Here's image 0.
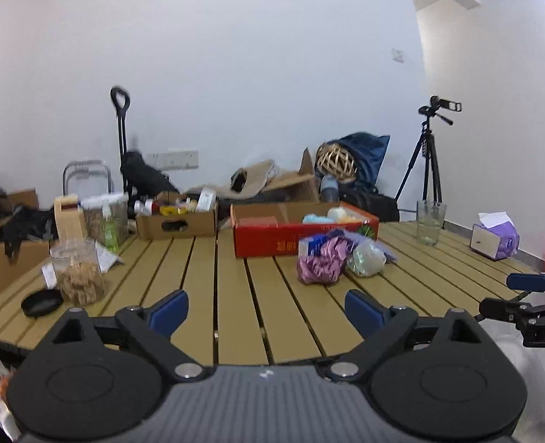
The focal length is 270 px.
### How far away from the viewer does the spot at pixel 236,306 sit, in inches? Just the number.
14.5

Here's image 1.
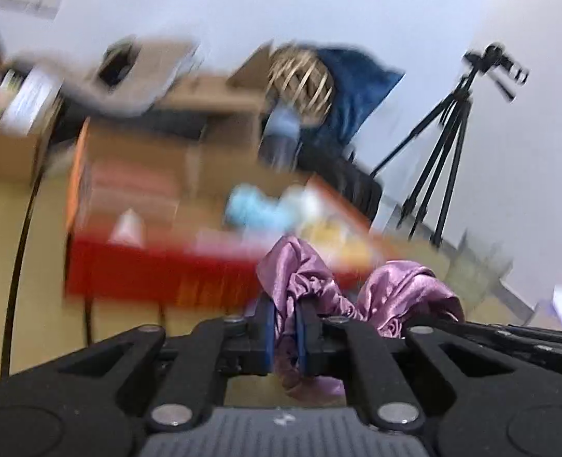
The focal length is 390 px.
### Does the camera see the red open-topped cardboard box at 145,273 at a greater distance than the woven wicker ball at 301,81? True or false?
False.

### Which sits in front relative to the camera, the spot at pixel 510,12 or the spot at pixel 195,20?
spot at pixel 195,20

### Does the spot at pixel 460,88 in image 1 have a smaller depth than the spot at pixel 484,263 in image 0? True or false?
False.

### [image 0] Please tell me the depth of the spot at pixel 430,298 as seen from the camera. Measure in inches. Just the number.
14.3

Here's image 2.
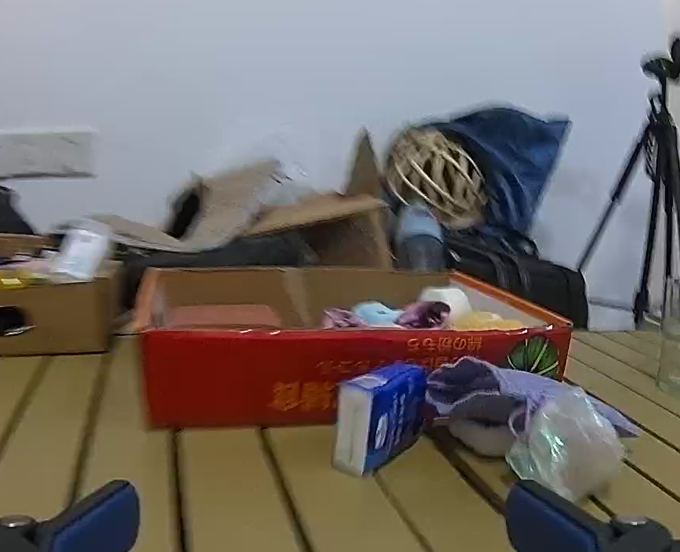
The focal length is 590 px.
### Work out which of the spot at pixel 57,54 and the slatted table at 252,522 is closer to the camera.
slatted table at 252,522

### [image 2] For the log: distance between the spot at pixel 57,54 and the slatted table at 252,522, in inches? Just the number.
40.6

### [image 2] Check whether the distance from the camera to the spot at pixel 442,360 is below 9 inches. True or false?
False.

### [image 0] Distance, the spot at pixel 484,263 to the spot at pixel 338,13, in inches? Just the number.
58.0

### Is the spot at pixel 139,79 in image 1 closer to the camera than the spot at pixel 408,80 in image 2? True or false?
True.

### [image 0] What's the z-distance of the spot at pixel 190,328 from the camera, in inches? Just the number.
12.3

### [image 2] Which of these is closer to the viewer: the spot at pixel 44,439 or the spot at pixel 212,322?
spot at pixel 44,439

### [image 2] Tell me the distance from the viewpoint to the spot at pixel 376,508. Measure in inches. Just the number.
11.8

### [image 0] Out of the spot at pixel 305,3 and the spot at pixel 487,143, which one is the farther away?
spot at pixel 487,143

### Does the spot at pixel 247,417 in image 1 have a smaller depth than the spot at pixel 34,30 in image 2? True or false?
True.

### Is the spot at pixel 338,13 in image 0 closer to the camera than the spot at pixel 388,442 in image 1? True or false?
False.

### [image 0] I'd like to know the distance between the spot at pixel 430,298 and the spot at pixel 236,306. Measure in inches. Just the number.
12.1

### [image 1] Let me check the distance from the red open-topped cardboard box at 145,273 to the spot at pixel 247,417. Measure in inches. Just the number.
8.8

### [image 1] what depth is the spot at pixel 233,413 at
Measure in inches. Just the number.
2.5

